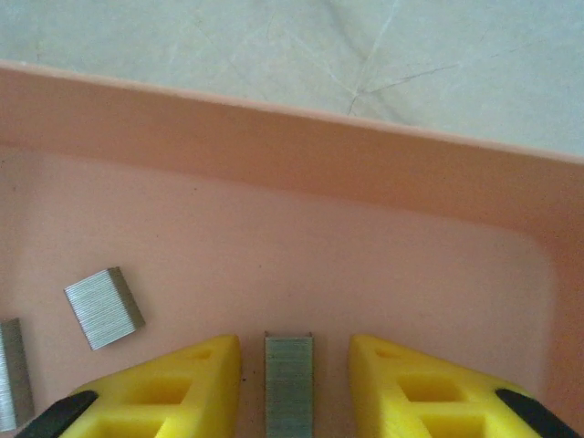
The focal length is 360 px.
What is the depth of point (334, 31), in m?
0.100
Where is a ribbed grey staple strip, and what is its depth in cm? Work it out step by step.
Position in the image: (288, 355)
Opposite edges: (266, 387), (312, 386)
Size in pixels = √((312 - 266)² + (387 - 386)²) = 46 px
True size ≈ 1.2 cm
Depth = focal length × true size / size in pixels = 360 × 1.2 / 46 = 9.4 cm
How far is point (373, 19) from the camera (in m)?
0.100
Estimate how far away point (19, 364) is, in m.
0.092
